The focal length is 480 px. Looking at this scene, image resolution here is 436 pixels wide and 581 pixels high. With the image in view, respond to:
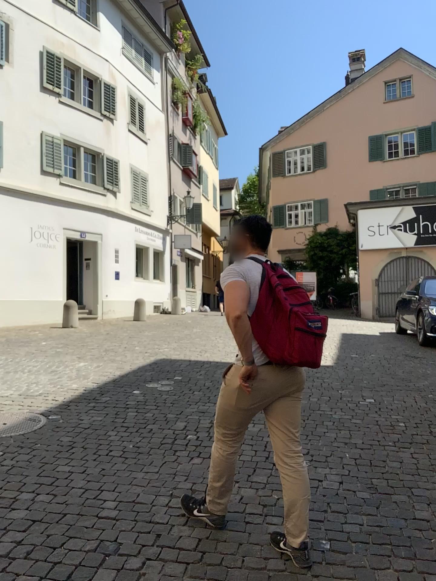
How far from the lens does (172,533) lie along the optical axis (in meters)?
2.62

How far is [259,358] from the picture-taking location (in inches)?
92.0

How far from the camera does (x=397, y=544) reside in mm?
2502

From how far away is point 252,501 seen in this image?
2.98 meters

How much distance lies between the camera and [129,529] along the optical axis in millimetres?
2670

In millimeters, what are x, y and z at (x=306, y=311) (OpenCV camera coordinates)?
(426, 108, 2355)

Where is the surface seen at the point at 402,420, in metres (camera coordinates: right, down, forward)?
(1.70, 1.21, 4.49)

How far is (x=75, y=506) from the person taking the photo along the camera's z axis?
9.59 ft

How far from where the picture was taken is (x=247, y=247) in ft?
8.11

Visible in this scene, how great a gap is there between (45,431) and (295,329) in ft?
9.44

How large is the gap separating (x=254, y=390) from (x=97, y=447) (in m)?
2.00

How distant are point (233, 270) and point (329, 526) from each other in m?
1.53

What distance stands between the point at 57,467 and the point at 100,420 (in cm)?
104

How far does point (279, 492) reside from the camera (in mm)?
3137

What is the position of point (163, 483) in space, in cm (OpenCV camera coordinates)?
(-37, 130, 322)

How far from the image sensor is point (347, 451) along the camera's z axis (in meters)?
3.75
